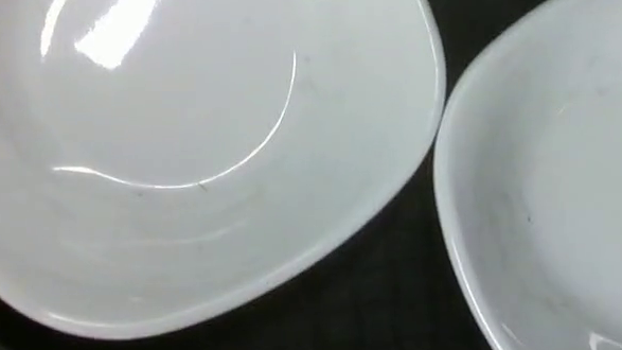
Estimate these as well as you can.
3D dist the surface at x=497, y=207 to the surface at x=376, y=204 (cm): 3.5
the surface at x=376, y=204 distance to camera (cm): 23.4
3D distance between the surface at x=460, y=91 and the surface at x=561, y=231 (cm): 5.3
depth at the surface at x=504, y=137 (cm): 24.6
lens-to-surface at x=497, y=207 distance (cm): 24.6
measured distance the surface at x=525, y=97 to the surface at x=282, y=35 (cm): 6.6
